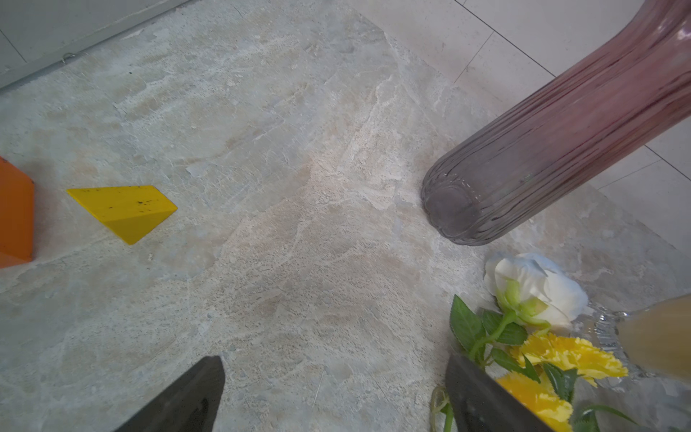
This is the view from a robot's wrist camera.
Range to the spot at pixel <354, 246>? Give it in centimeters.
approx. 23.4 centimeters
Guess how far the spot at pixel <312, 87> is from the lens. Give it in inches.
approx. 11.8 inches
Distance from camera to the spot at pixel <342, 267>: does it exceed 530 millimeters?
no
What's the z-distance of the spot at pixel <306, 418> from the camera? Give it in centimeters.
approx. 17.1 centimeters
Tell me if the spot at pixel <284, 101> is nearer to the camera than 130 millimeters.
no
